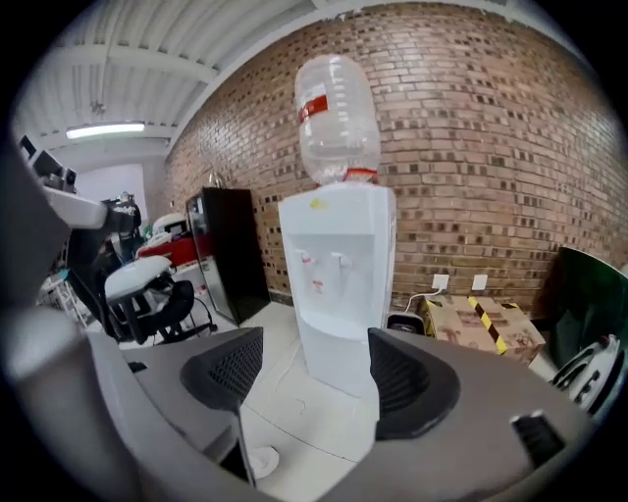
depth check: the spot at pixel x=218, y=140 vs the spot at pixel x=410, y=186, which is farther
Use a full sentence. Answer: Depth comparison of the spot at pixel x=218, y=140 and the spot at pixel x=410, y=186: the farther is the spot at pixel x=218, y=140.
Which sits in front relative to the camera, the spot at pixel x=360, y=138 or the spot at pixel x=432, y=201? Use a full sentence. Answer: When the spot at pixel x=360, y=138 and the spot at pixel x=432, y=201 are compared by distance to the camera, the closer is the spot at pixel x=360, y=138.
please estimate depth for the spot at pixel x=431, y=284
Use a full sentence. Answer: Judging by eye, the spot at pixel x=431, y=284 is 28.8 in from the camera.
